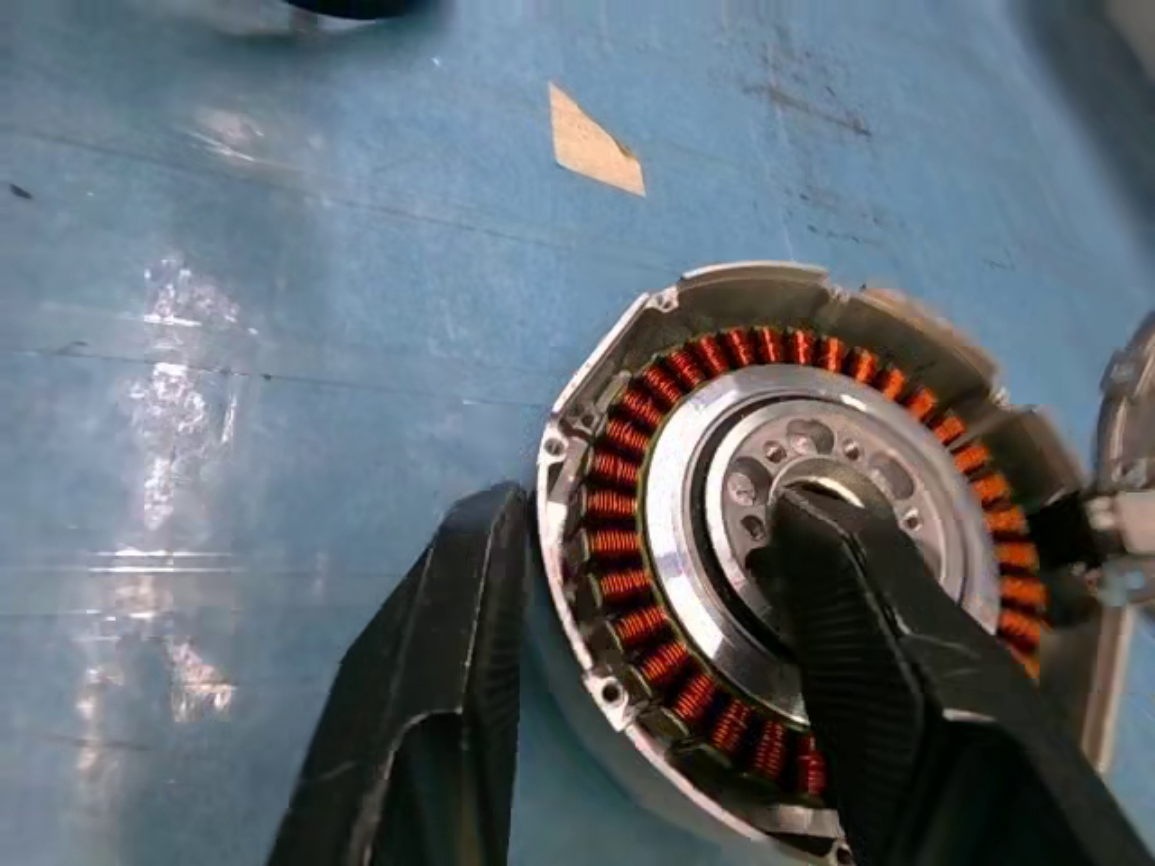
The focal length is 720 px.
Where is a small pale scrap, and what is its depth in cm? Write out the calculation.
Position in the image: (587, 148)
Edges: (551, 118), (635, 194)
Span in pixels = √((635 - 551)² + (194 - 118)²) = 113 px
Real span ≈ 2.8 cm
Distance = focal length × real span / span in pixels = 720 × 2.8 / 113 = 17.8 cm
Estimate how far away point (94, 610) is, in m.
0.097
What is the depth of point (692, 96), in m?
0.199
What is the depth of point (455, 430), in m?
0.130
